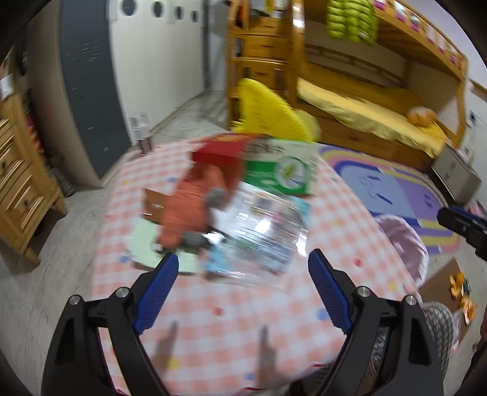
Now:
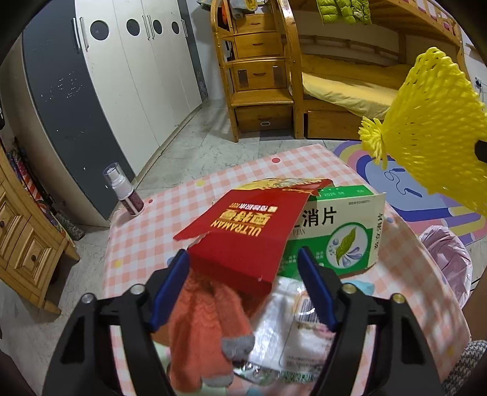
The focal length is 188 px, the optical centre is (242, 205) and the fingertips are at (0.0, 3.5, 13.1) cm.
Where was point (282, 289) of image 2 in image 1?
[244, 189]
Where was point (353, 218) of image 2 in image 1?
[294, 155]
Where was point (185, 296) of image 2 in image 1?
[182, 185]
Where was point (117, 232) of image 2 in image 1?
[128, 165]
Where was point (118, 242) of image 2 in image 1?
[129, 170]
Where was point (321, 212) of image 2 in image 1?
[274, 147]
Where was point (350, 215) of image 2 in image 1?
[292, 153]
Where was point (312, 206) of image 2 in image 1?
[267, 142]
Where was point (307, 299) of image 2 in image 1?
[261, 197]
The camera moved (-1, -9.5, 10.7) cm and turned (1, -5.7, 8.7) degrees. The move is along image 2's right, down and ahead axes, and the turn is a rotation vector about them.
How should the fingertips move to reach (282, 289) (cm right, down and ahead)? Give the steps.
In image 1: (244, 189)
Lens distortion: too large to triangulate
Estimated depth ~ 15.1 cm
Right of the camera ~ 3.5 cm
Down from the camera ~ 7.4 cm
Offset = (right, down, depth) - fingertips = (3.5, 7.4, 15.1) - (0.0, 3.5, 13.1) = (3.5, 3.9, 2.0) cm
Between the fingers? no
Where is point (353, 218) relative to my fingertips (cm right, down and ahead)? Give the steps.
In image 1: (294, 155)
Lens distortion: too large to triangulate
Estimated depth ~ 15.3 cm
Right of the camera ~ 10.3 cm
Down from the camera ~ 1.2 cm
Offset = (right, down, depth) - fingertips = (10.3, 1.2, 15.3) - (0.0, 3.5, 13.1) = (10.3, -2.3, 2.2) cm
Between the fingers? no
